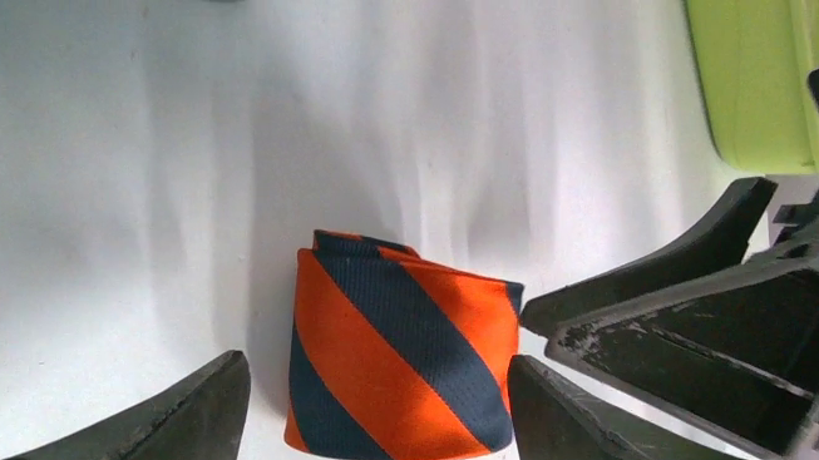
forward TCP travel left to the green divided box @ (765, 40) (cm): 31.8
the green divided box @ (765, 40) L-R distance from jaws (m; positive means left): -0.287
